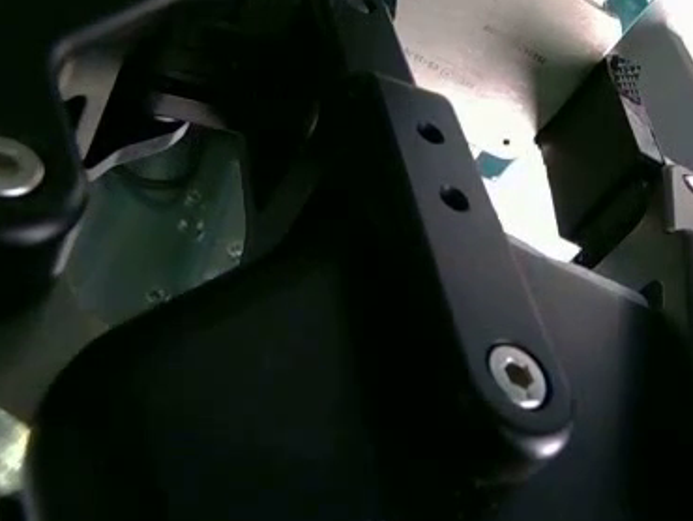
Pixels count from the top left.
Q: How much is the distance from the point at x=615, y=268 to the point at x=551, y=57?
(A) 8.8 in (B) 2.0 in (C) 4.2 in
A: B
Q: Of the two, the point at x=686, y=152 and the point at x=313, y=332, which is closest to the camera?
(A) the point at x=686, y=152 (B) the point at x=313, y=332
A: B
Q: What's the distance from my viewpoint to the point at x=615, y=268?
(A) 7.3 in (B) 4.7 in
A: B
